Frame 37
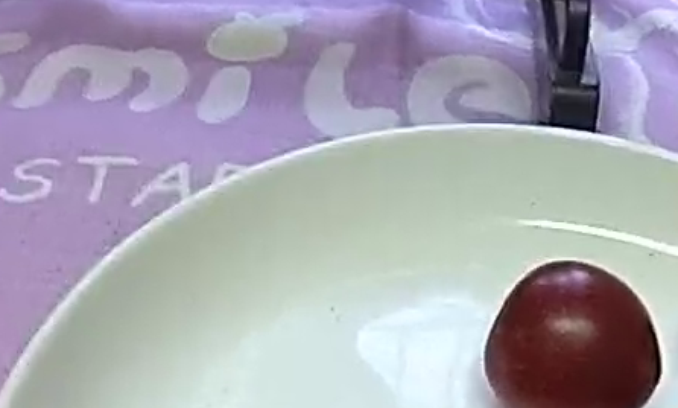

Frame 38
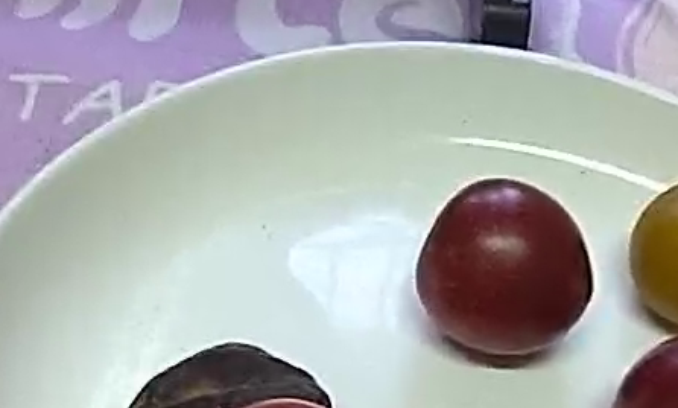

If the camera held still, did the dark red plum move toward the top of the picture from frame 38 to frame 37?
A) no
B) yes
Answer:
A)
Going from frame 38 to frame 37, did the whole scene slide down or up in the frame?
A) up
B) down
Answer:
B)
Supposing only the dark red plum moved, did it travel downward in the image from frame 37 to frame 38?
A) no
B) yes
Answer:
A)
